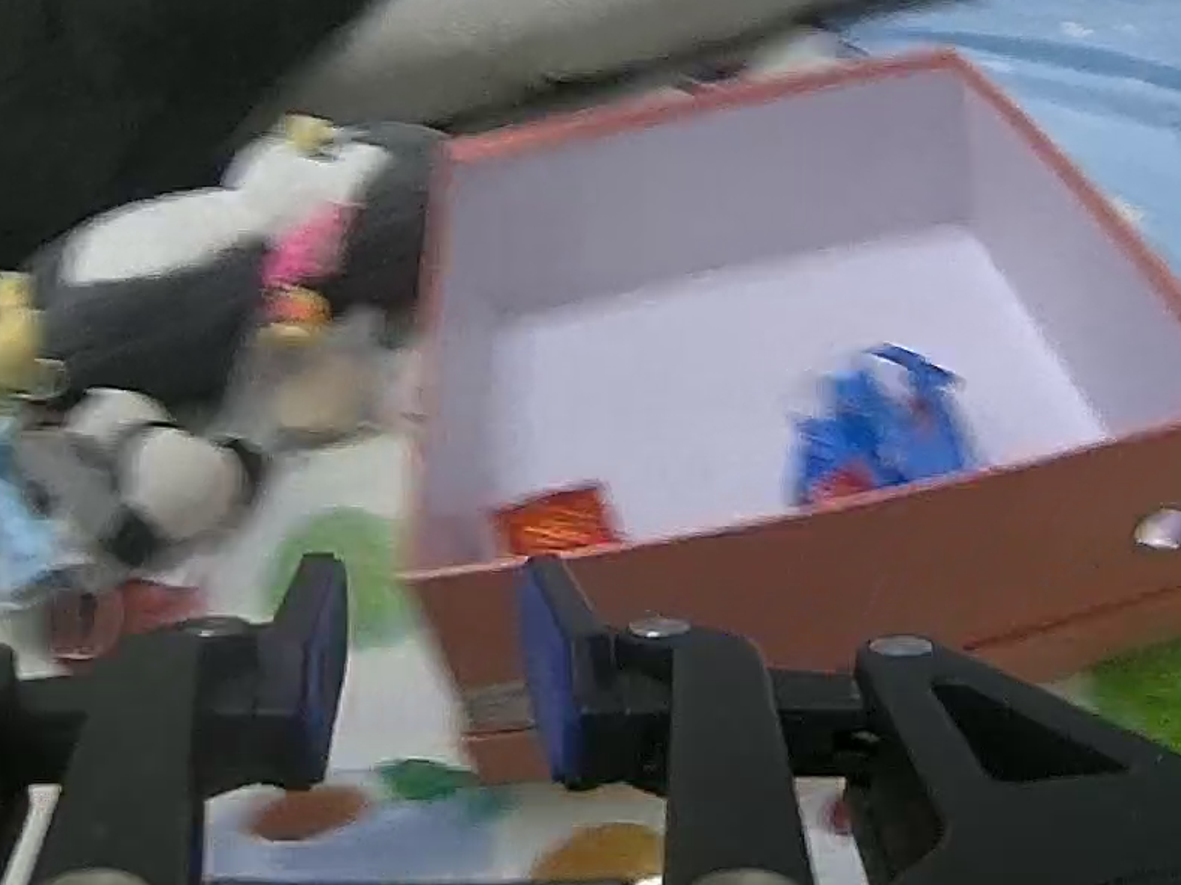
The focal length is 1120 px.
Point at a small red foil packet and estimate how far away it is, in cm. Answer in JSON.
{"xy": [556, 516], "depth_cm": 50.0}
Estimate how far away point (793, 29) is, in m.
0.921
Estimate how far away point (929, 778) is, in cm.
6.7
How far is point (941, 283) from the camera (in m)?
0.589
